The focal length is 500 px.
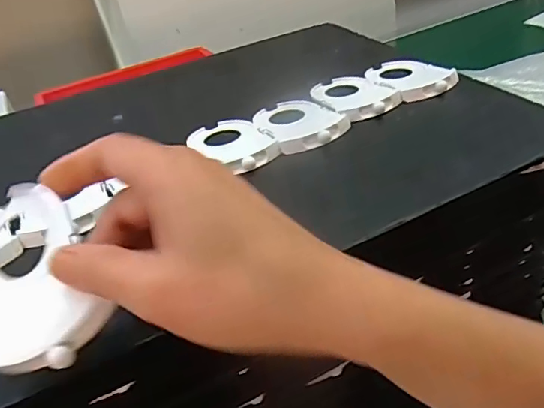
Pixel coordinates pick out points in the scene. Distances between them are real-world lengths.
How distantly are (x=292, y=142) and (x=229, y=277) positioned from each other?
0.656 feet

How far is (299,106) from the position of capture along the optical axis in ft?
1.353

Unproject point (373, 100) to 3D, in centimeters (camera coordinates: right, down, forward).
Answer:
(8.0, -8.1, 38.8)

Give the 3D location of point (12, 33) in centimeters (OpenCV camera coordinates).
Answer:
(-79.7, -52.8, 160.7)

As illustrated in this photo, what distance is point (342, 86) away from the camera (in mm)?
436

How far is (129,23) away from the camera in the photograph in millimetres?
1111

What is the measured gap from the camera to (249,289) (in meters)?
0.177

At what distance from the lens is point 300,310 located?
0.581ft

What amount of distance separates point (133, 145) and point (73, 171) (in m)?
0.036

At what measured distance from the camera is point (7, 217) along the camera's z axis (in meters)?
0.244

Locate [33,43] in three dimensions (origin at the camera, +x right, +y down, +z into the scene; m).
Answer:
(-0.748, -0.508, 1.638)

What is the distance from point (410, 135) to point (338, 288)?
0.225m

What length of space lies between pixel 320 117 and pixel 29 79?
5.270 feet

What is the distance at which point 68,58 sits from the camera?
1.695m

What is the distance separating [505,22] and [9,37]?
144.3 cm

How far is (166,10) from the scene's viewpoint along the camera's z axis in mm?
1082

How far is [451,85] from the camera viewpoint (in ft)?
1.323

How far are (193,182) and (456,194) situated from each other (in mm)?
178
